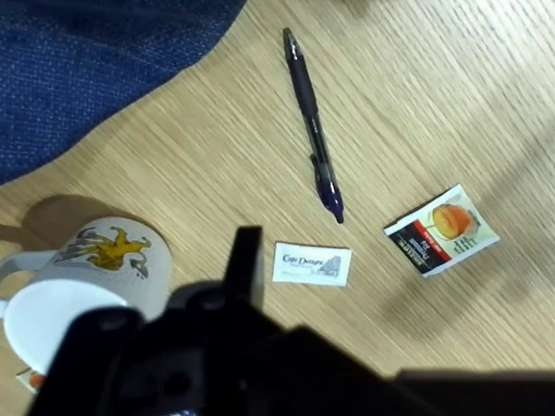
**Distance from the mug located at (85, 281) to the pen located at (311, 124) (cm)? Leave out the unit.**
16.9

**Find the depth of pixel (296, 286). Use cm. Leave out the unit.**
44.1

**distance from camera to the bench located at (471, 83) (cm)? Leave out the unit.**
34.1

